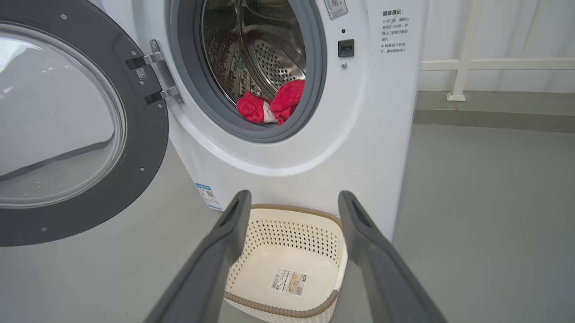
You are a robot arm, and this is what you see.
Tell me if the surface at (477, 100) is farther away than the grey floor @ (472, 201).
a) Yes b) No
a)
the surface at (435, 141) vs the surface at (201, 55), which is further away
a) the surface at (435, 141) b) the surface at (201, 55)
a)
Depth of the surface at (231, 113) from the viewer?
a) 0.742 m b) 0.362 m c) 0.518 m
c)
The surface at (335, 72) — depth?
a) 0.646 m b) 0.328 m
b)
